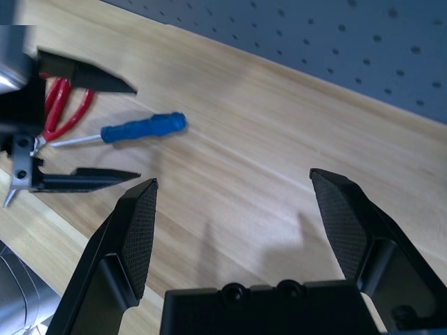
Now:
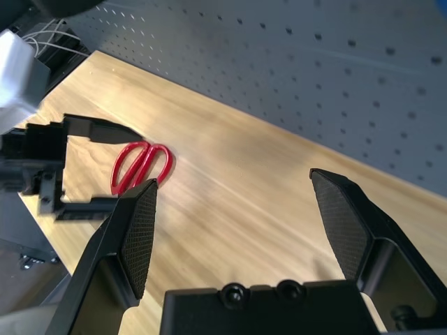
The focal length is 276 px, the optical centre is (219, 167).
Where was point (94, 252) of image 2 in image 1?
on the gripper
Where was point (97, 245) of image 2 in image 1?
on the gripper
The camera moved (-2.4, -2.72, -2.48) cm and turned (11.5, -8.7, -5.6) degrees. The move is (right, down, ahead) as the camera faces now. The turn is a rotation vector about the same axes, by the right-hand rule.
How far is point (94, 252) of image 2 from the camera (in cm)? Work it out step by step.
In image 1: it moves with the camera, so can't triangulate
Depth ~ 8.0 cm
